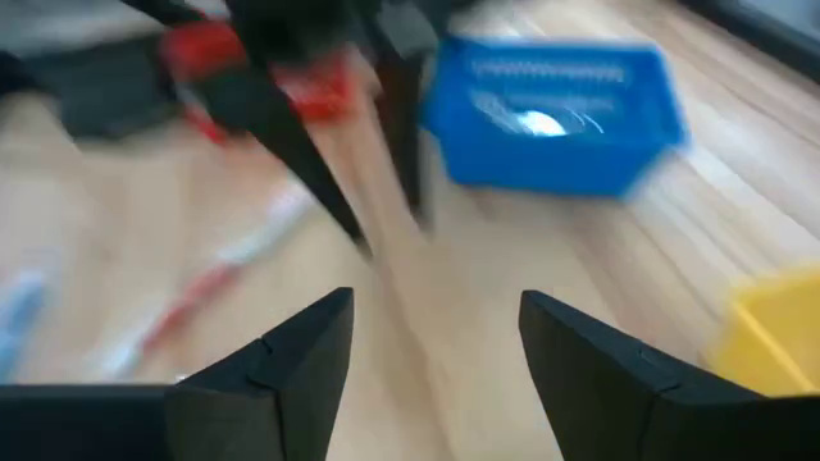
up/down move to align with the blue tray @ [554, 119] (tool frame) (m)	up by 0.023
L/R of the blue tray w.r.t. gripper	right
the blue tray approach depth from fingertips (m)	0.248
